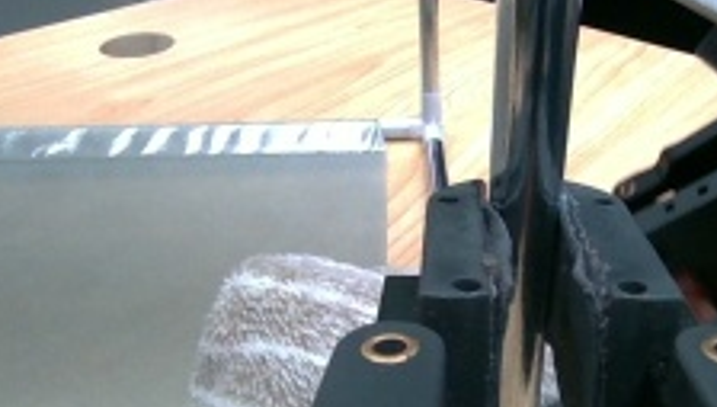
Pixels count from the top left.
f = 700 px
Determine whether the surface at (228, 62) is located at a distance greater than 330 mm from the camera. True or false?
true
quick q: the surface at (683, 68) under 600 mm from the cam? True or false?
true
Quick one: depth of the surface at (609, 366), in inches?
~3.0 in
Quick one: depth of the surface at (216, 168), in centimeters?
~36.4 cm
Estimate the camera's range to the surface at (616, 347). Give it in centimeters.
~7.5 cm
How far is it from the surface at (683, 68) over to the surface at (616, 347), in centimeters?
~44.0 cm
